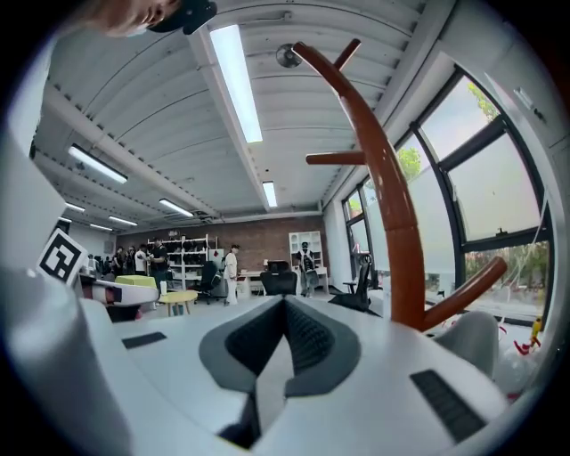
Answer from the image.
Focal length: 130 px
<question>Tell me if the coat rack located at column 392, row 205 is nearer to the camera than 0.043 meters. Return a boolean.</question>
<answer>False</answer>
<question>Checking: how far is the spot at pixel column 392, row 126 from my camera right now? I need it in m. Roughly is fine.</question>
<answer>About 1.2 meters.</answer>
<question>How far is the coat rack located at column 392, row 205 to the spot at pixel column 318, row 272? I need it in m. Roughly is fine.</question>
<answer>About 4.1 meters.</answer>
<question>Depth of the spot at pixel column 318, row 272 minus depth of the spot at pixel column 356, row 185? I need it in m. Roughly is fine.</question>
<answer>About 1.0 meters.</answer>
<question>Can you tell how far the spot at pixel column 316, row 281 is from the camera? I need it in m. Roughly is fine.</question>
<answer>About 3.5 meters.</answer>
<question>Give me the depth of the spot at pixel column 255, row 137. I need it in m. Roughly is fine.</question>
<answer>About 1.4 meters.</answer>
